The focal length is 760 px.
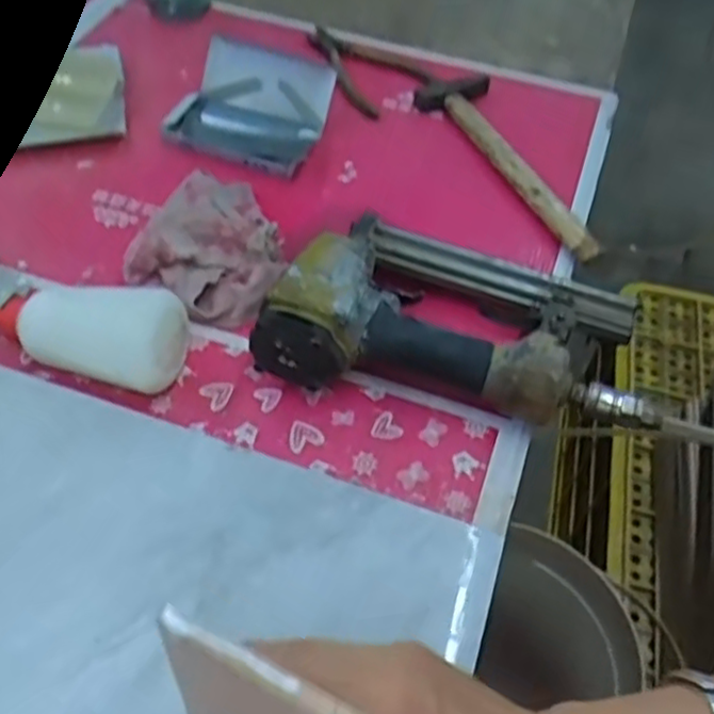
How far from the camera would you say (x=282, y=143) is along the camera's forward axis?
64.7 cm

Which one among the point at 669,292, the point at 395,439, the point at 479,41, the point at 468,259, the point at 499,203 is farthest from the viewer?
the point at 669,292

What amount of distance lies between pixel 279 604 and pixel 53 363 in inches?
8.55

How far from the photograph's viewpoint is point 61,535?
0.419 m

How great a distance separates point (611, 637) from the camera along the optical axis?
76.8cm

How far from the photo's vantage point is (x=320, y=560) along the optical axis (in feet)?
1.357

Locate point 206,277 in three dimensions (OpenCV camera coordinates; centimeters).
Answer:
(-10.8, -5.7, 54.4)

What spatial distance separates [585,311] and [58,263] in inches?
15.36

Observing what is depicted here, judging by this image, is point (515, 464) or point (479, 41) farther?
point (479, 41)

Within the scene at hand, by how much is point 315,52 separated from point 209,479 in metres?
0.506

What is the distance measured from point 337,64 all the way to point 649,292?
0.610 m

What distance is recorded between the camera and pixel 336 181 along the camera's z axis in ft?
2.162

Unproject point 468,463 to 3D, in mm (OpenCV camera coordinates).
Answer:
(69, 66, 476)

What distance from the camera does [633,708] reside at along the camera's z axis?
12.66 inches

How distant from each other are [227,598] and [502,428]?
20.2 cm

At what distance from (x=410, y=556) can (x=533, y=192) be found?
0.338 m

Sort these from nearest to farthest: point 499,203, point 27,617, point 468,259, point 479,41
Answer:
point 27,617 → point 468,259 → point 499,203 → point 479,41

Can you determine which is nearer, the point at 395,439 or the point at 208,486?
the point at 208,486

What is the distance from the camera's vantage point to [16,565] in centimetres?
40.9

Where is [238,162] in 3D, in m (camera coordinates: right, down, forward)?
(-0.101, -0.166, 0.650)

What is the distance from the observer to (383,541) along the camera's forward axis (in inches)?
16.69

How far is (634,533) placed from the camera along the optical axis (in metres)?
0.881

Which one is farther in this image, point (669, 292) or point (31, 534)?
point (669, 292)
